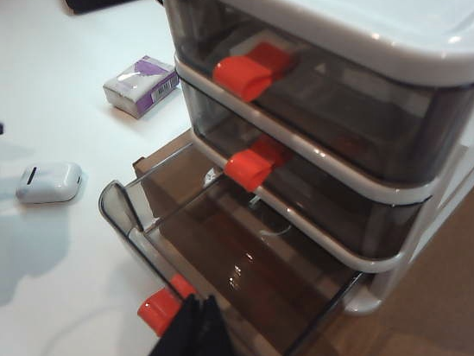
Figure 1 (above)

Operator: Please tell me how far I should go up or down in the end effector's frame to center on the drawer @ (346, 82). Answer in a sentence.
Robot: In the end effector's frame, the drawer @ (346, 82)'s up/down displacement from the approach line is 0.040 m up.
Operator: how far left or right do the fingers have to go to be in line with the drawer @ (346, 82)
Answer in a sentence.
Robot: The left/right displacement of the drawer @ (346, 82) relative to the tool tip is 0.040 m right.
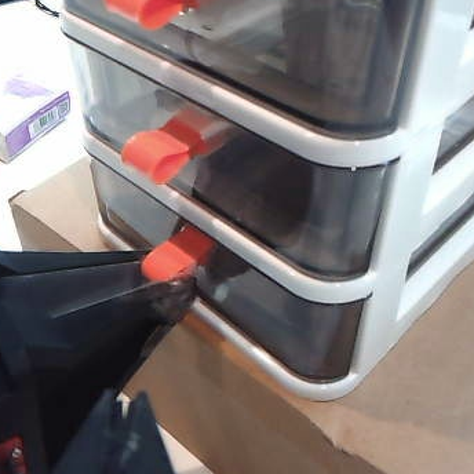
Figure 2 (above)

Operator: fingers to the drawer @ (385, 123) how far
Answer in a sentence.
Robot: The separation between the fingertips and the drawer @ (385, 123) measures 0.087 m.
